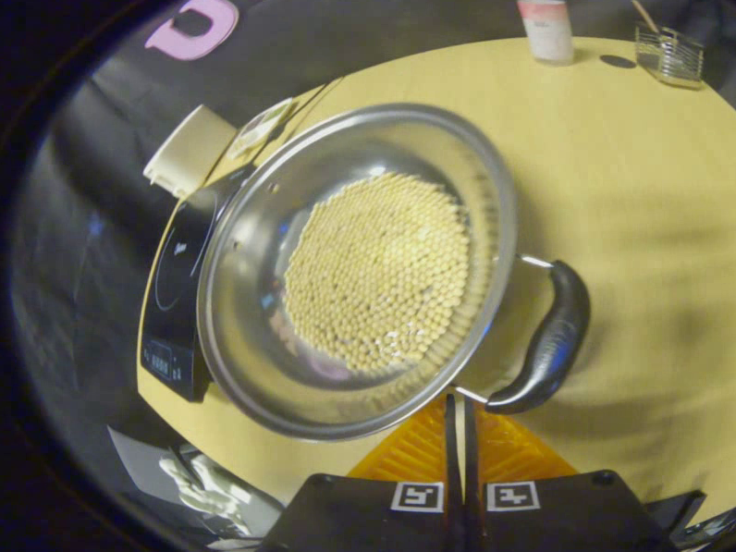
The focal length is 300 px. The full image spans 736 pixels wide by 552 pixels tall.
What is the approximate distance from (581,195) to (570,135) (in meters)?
0.087

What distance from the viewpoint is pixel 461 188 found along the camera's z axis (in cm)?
20.4

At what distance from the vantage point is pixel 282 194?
0.944 ft

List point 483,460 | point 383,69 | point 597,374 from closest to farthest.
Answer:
point 483,460, point 597,374, point 383,69

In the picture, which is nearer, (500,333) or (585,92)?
(500,333)

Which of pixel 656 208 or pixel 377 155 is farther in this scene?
pixel 377 155

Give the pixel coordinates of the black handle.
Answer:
[547, 339]

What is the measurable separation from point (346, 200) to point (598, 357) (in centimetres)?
25.8

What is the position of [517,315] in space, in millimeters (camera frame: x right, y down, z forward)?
(98, 31, 178)

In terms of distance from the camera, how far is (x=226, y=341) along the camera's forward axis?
0.253 metres

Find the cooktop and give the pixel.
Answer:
[173,312]

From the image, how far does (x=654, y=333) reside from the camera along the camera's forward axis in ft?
0.392

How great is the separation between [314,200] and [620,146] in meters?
0.305

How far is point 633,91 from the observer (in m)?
0.175

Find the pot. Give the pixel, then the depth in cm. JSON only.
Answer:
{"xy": [359, 271], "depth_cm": 24.6}

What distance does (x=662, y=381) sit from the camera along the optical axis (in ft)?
0.344

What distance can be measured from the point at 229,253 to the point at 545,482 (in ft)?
1.028

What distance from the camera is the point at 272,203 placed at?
29.0cm

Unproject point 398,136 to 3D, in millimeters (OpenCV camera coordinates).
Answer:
(18, -132, 225)

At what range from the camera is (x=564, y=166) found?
0.196 metres
